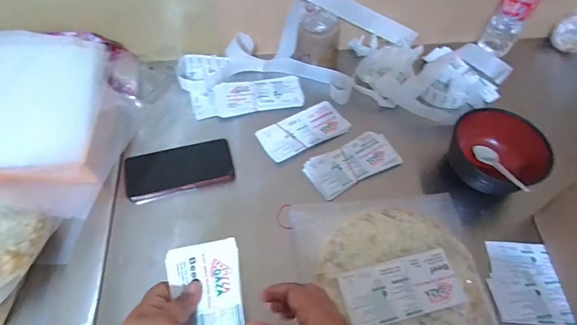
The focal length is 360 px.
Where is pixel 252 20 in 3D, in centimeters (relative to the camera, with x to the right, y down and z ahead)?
(-6.9, -27.4, 69.7)

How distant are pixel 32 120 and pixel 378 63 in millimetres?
595

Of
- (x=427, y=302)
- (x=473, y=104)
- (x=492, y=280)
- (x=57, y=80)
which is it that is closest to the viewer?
(x=427, y=302)

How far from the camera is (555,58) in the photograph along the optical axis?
2.603 feet

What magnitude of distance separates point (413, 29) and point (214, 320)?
2.085 feet

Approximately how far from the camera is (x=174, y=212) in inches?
21.33

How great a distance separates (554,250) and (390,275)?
0.259 metres

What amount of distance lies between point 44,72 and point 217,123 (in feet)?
0.920

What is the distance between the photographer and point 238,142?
1.995 feet

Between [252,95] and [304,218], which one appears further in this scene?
[252,95]

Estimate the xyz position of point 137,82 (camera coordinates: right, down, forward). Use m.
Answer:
(-0.280, -0.149, 0.670)

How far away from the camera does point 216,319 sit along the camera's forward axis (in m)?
0.336

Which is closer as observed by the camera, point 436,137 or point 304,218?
point 304,218

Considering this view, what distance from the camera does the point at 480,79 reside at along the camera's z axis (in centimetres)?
70.1

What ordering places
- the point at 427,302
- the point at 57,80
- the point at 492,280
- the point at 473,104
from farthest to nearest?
the point at 473,104, the point at 57,80, the point at 492,280, the point at 427,302

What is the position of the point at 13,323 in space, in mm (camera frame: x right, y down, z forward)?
(-344, 201, 450)

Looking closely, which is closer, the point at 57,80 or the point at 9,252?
the point at 9,252

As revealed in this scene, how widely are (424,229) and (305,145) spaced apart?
0.233 metres

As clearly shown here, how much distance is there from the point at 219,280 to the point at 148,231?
0.222m

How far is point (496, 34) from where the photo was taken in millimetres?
731

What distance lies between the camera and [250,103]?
652mm

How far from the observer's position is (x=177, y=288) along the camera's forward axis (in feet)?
1.163

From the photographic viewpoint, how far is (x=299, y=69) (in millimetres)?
700
